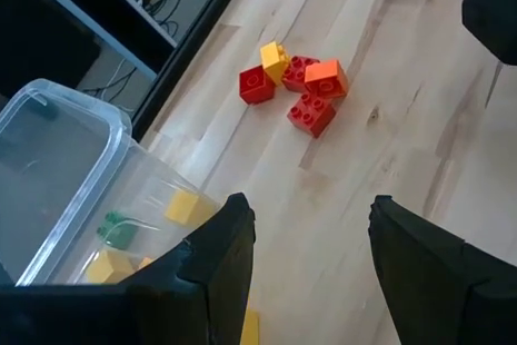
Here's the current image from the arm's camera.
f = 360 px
To stack the yellow block at pixel (275, 59) on top of the yellow cube at pixel (110, 268), which way across the picture must the yellow block at pixel (275, 59) be moved, left or right?
Left.
Which way should I slide the picture under the crop box to centre the green block at pixel (117, 233), right or left?
Right.
To correct an aim that landed on the yellow block at pixel (275, 59) when the yellow cube at pixel (110, 268) was the target, which way in the image should it move, left or right?
Left.
Which of the yellow cube at pixel (110, 268) or the yellow block at pixel (275, 59) survives longer if the picture is cropped downward from its top?
The yellow cube.
If the picture loses rows of pixels from its top, does the yellow block at pixel (275, 59) outlast the yellow cube at pixel (110, 268)?
No.
